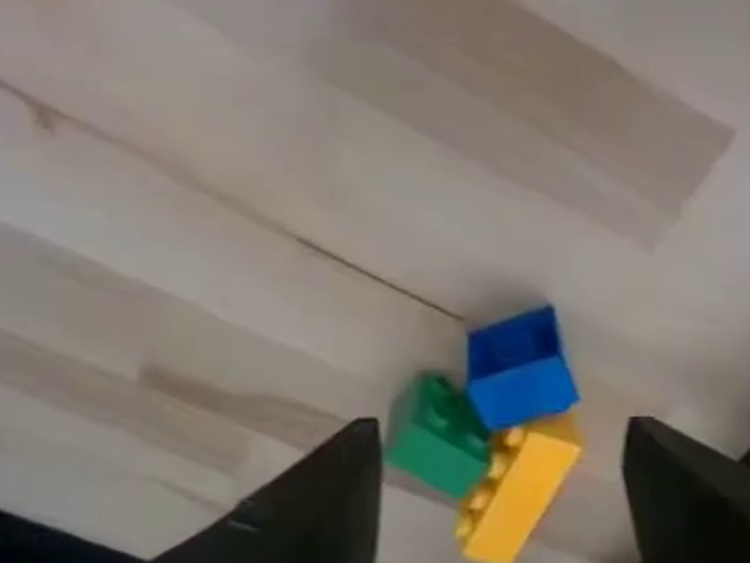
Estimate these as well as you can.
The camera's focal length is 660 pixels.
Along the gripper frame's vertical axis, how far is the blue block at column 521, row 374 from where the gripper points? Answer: Move the gripper 2.6 centimetres down.
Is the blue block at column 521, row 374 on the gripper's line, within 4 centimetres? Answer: Yes.
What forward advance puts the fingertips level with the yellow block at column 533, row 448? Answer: 9.5 centimetres from the fingertips.
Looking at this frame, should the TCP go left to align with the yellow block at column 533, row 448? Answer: No.
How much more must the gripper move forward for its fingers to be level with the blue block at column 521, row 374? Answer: 9.1 centimetres forward.
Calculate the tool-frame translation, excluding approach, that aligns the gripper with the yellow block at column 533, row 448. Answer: Go 1.4 centimetres right and 5.3 centimetres down.
